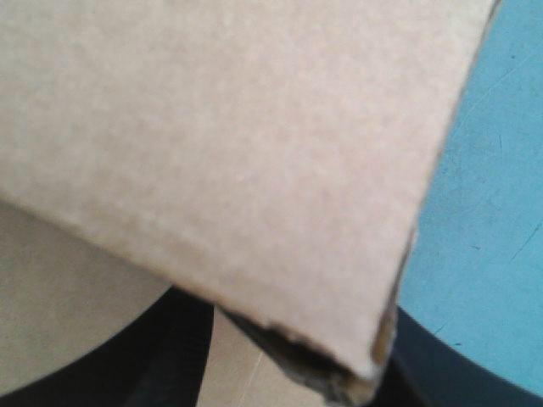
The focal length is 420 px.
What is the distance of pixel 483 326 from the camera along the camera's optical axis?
24.2cm

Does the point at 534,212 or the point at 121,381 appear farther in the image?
the point at 534,212

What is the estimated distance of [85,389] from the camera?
0.204ft

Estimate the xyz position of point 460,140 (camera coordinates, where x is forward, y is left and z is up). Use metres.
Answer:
(0.257, -0.116, 0.027)

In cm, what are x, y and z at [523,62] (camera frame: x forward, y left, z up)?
(26.2, -15.7, 7.5)

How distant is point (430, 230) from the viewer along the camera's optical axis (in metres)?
0.250

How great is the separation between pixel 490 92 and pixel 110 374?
266 millimetres

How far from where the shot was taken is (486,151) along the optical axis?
25.6cm

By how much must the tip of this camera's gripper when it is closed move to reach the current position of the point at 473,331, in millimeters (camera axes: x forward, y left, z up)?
(119, -114, -52)

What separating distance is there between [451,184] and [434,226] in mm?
28

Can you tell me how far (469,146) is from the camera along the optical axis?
25.6 cm

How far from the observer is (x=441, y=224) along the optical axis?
25.1 cm

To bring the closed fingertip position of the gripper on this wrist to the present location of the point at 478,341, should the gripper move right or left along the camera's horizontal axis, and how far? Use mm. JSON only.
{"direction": "right", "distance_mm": 117}

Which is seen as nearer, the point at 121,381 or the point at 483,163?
the point at 121,381

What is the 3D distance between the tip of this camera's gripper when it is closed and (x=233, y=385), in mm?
134

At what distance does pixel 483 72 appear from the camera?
262mm

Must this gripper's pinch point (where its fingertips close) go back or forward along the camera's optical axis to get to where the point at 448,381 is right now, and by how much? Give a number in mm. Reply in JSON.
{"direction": "back", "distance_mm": 55}

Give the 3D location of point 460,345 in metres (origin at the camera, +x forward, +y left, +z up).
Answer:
(0.241, -0.108, -0.092)

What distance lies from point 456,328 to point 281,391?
0.106m

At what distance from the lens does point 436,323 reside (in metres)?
0.242

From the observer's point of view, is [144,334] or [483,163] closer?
[144,334]

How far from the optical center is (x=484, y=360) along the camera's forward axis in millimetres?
239

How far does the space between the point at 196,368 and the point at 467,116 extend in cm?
22.6

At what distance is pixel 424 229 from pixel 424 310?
0.047 metres

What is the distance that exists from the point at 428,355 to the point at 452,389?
0.012 metres
